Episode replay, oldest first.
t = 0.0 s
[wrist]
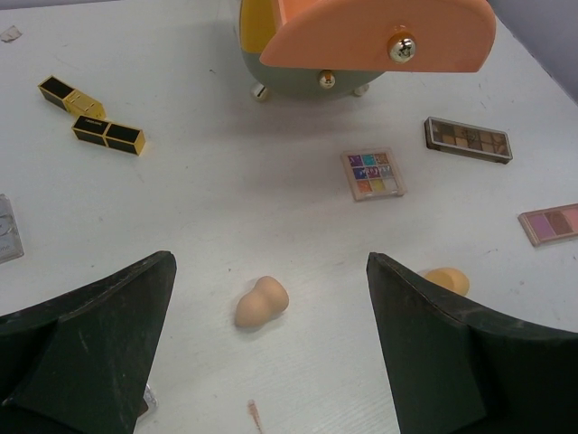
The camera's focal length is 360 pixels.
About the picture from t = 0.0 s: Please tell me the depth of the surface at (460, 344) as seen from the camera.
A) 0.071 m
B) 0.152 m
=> A
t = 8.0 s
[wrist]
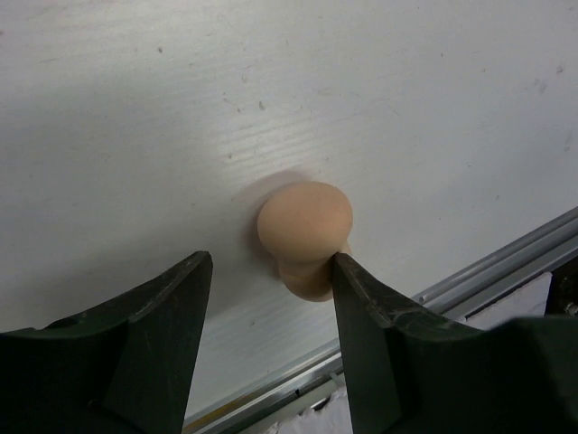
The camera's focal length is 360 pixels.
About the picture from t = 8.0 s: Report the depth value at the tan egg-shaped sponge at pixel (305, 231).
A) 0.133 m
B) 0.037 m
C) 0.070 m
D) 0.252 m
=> A
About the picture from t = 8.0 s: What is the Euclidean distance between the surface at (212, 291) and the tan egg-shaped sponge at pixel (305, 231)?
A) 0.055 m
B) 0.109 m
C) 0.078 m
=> A
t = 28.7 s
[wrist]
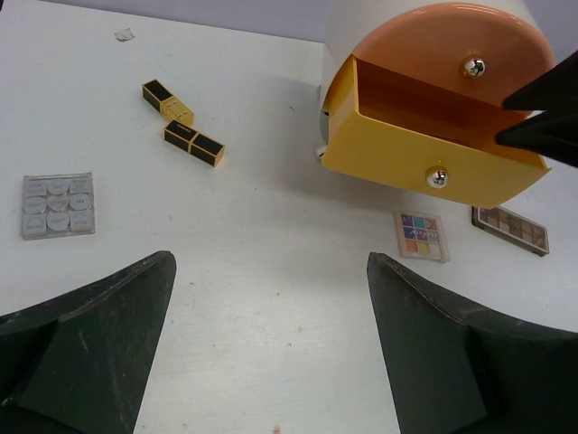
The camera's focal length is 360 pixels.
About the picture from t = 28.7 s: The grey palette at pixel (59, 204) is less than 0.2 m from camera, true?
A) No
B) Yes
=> A
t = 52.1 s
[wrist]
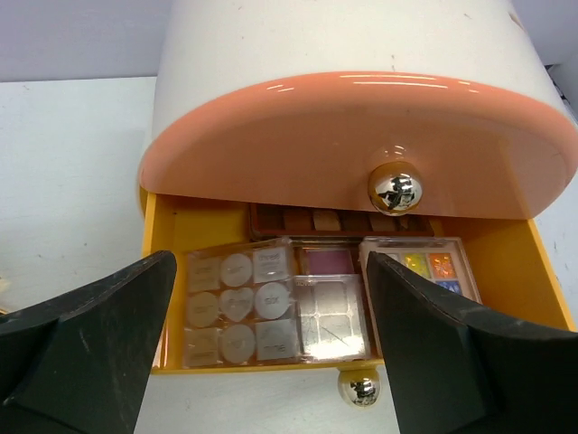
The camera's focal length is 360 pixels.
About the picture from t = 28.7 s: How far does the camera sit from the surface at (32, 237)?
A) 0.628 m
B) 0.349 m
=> B
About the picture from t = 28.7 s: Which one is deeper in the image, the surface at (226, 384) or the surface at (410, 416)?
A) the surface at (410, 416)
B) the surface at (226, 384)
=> B
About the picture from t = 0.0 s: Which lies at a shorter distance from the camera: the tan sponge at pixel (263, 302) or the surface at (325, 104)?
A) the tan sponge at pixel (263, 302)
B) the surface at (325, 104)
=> A
